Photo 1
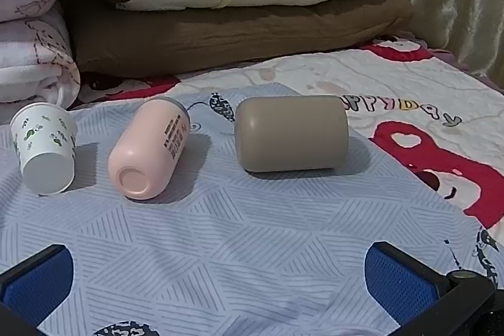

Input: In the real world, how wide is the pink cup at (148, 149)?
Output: ~6.0 cm
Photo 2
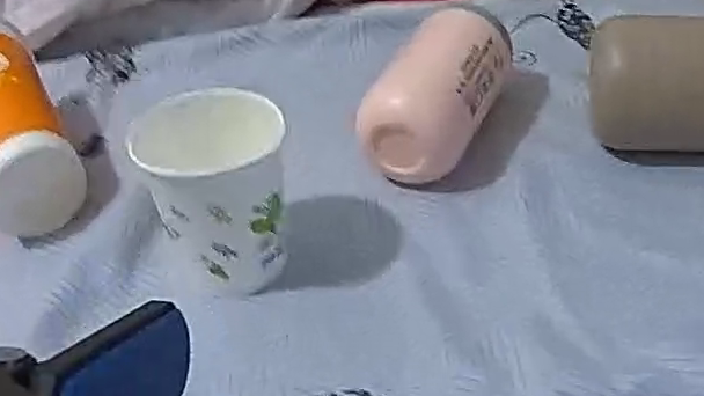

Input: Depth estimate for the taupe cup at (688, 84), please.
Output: ~45.0 cm
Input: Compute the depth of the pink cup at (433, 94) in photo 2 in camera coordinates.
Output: ~45.0 cm
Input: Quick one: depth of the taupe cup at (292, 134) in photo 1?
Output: ~43.5 cm
